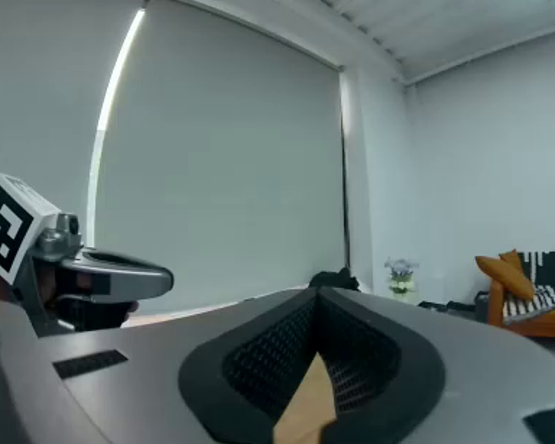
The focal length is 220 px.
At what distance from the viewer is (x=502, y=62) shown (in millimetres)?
1090

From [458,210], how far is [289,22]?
2392 millimetres

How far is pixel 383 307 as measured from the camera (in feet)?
0.30

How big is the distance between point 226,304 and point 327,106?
1.70 m

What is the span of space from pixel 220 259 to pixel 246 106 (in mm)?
970

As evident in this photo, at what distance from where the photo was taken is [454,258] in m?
1.87

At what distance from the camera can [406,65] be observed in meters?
1.89

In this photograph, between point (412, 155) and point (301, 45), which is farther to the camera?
point (412, 155)

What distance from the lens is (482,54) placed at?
1.17 meters

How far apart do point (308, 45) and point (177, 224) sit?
1704 mm

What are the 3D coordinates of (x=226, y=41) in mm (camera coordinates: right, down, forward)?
(-408, -1201, 1196)

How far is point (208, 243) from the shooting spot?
1254 mm

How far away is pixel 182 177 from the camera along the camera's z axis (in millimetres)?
1164

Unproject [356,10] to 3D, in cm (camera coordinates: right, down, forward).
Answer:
(61.3, -181.2, 126.6)

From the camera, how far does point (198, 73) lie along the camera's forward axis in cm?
114.0

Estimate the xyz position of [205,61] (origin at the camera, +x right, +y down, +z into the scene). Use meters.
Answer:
(-0.497, -0.979, 1.153)

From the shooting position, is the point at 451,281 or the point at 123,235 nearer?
the point at 123,235

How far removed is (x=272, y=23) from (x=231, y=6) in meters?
0.33

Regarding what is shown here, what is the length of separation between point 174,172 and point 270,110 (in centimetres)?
77.3

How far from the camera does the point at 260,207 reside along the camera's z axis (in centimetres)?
141.1

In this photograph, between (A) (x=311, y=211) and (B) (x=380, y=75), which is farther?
(B) (x=380, y=75)
